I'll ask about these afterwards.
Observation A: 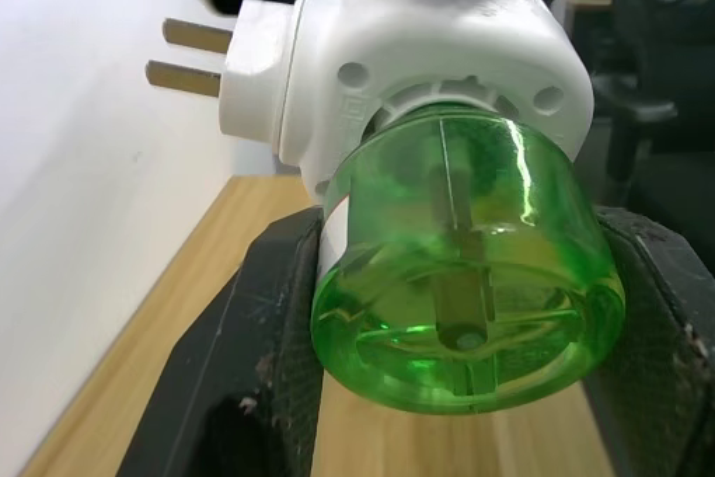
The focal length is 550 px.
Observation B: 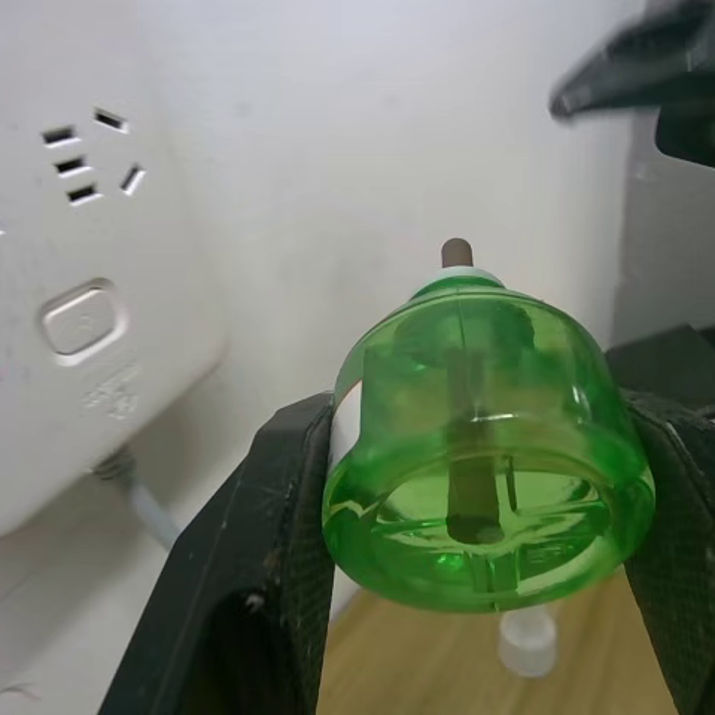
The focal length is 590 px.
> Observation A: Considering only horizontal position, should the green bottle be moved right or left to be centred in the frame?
left
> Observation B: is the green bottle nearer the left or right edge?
right
